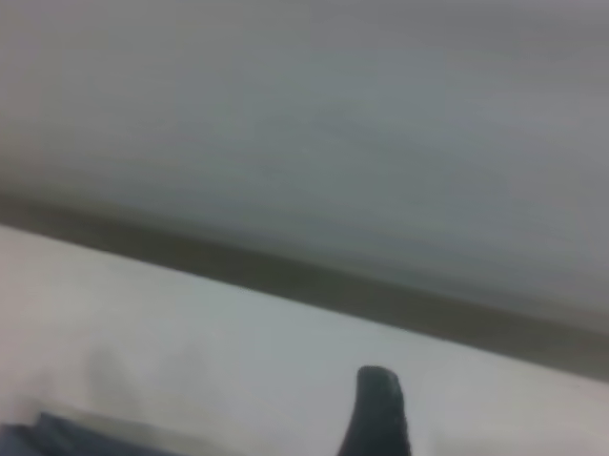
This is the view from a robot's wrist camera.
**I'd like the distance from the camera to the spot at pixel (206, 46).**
0.42 metres.

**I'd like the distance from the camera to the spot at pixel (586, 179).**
0.42 metres.

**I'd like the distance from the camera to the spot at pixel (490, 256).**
0.52 metres.

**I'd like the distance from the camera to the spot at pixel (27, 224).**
0.66 metres.

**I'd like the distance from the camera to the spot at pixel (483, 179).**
0.45 metres.

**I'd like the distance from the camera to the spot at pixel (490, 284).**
0.54 metres.

